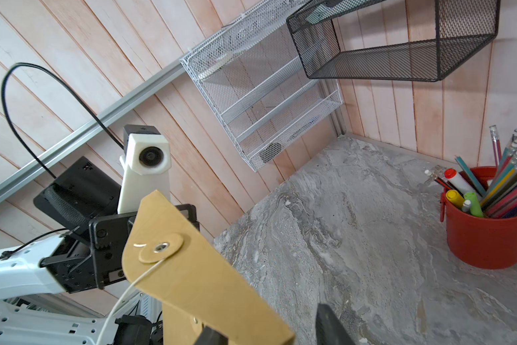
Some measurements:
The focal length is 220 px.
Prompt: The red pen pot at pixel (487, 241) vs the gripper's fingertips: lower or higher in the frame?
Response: In the frame, the red pen pot at pixel (487, 241) appears higher than the gripper's fingertips.

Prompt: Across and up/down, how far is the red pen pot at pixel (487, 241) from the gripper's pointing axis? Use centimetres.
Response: It's 29.5 centimetres right and 10.9 centimetres down in the gripper's frame.

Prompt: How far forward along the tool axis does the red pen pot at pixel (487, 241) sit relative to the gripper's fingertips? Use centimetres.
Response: Close to 18.8 centimetres.

